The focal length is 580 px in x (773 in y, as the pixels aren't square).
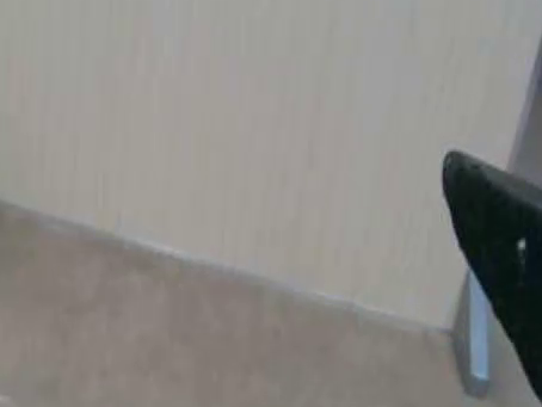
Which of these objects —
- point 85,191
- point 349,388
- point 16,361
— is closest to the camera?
point 16,361

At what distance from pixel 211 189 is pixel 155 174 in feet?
0.356

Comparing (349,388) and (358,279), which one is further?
(358,279)

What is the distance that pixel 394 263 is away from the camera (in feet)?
3.729

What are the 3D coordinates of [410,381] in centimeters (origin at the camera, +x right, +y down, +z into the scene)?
(21.9, 21.8, 102.3)

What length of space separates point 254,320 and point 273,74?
324 millimetres

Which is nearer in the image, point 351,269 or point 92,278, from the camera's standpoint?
point 92,278

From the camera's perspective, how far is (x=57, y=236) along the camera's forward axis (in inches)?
42.40

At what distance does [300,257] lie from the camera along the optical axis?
3.723 ft

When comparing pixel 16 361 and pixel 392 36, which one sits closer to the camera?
pixel 16 361

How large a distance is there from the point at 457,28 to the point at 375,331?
414mm

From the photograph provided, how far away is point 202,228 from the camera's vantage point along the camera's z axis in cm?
112.3

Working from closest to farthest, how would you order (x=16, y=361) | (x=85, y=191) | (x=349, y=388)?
1. (x=16, y=361)
2. (x=349, y=388)
3. (x=85, y=191)

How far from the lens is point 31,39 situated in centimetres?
102.3

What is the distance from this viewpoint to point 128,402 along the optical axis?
804 mm

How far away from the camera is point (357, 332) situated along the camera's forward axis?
3.573ft

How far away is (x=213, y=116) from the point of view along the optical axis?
3.485ft

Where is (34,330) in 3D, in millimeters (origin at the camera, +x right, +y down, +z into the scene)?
(-366, 149, 861)

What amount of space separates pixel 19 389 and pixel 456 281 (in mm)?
777

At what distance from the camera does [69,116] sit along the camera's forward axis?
1.064 metres

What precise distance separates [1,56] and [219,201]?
46.2cm

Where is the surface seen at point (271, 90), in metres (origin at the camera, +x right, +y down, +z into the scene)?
(-0.003, -0.149, 1.048)

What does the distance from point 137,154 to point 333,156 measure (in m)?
0.358
